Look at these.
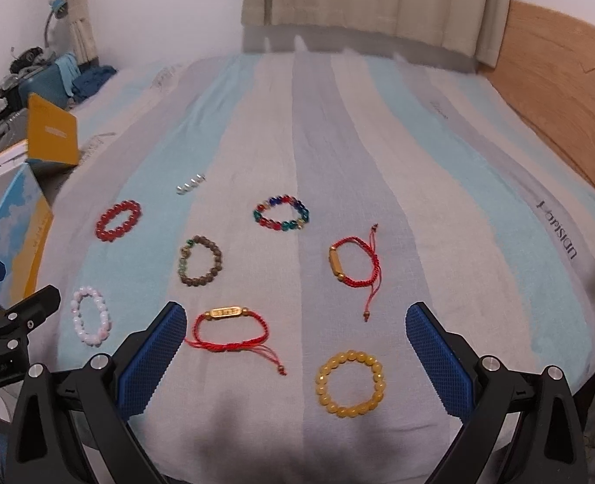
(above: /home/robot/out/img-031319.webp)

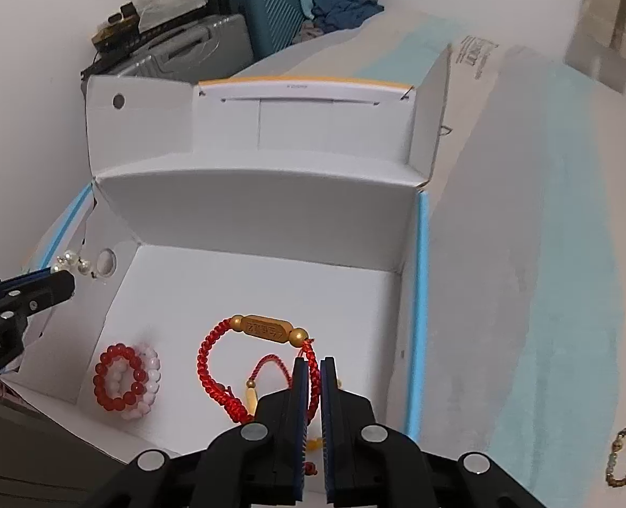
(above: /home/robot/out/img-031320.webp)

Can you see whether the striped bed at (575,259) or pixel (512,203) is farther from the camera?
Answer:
pixel (512,203)
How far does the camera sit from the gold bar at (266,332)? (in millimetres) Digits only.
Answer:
135
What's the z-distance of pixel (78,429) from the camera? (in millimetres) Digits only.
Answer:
166
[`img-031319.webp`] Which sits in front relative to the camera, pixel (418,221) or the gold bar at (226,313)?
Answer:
gold bar at (226,313)
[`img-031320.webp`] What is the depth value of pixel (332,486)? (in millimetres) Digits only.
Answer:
61
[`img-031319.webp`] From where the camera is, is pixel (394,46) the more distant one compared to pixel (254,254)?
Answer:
yes
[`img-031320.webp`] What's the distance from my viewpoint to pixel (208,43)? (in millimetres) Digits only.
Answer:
701
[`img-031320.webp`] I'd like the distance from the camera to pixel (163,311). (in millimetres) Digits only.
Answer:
330
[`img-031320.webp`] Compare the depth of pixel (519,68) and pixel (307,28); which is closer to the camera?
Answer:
pixel (519,68)
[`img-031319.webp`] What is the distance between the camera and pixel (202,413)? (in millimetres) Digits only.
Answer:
188
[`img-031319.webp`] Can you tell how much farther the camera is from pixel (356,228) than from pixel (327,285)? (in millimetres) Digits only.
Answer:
54
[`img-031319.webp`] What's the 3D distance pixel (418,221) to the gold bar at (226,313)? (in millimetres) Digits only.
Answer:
275
